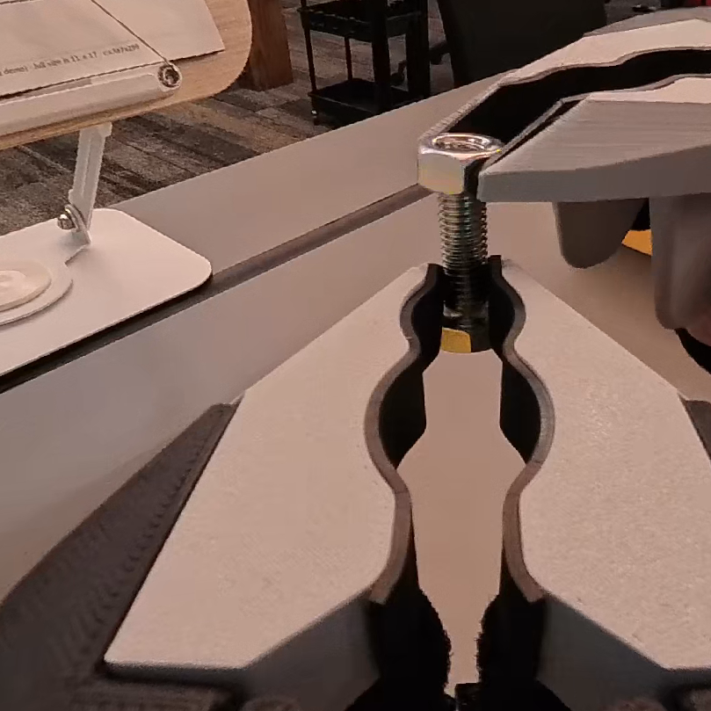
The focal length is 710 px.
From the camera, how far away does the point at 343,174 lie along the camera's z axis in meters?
0.635

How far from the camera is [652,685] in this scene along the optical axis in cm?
6.1

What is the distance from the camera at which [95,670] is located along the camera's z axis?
0.070 meters

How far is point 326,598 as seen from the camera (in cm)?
7.2

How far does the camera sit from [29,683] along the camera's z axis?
70 millimetres

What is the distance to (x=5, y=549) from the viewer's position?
0.332 metres

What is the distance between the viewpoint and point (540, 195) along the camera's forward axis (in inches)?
4.92

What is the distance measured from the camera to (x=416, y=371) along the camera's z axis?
0.105 m
